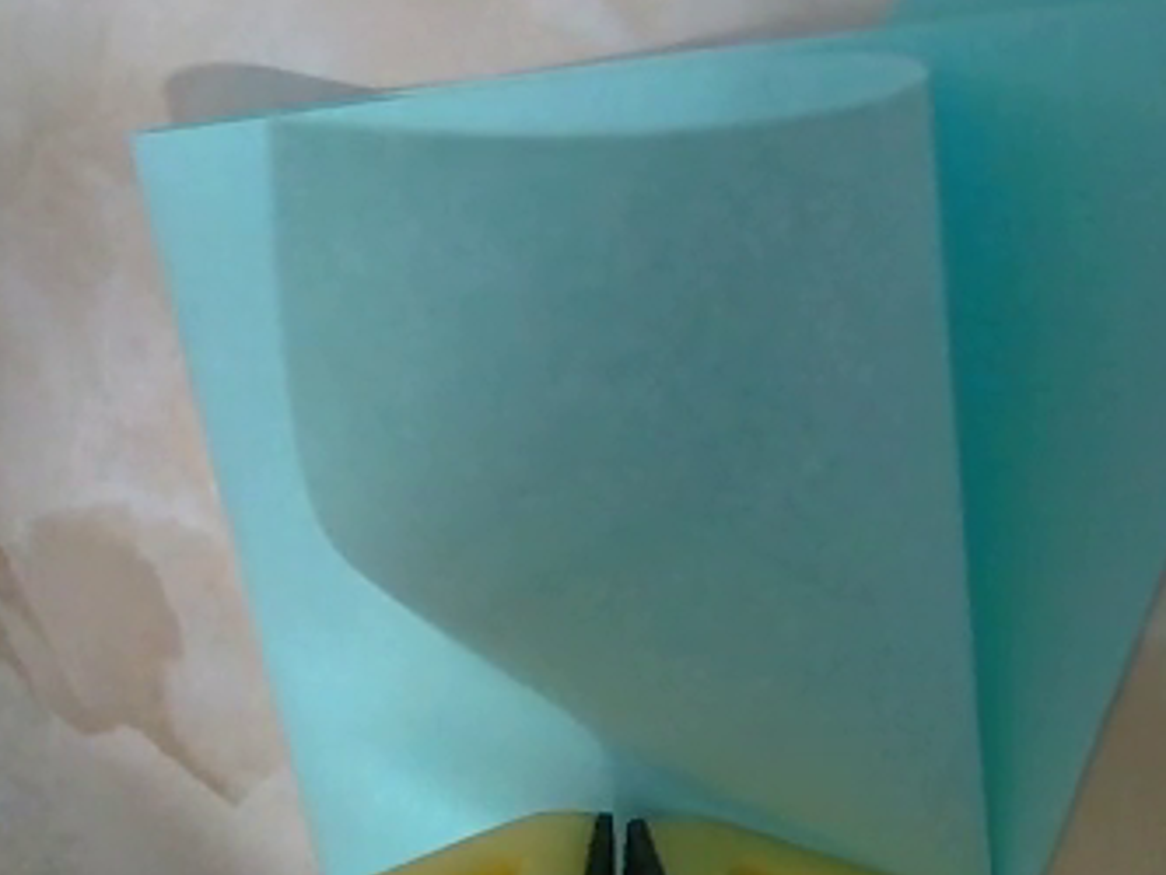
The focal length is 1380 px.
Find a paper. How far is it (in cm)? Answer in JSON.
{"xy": [653, 488], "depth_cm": 8.0}
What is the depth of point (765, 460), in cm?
7.4
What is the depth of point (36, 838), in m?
0.16
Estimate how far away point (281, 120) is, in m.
0.09
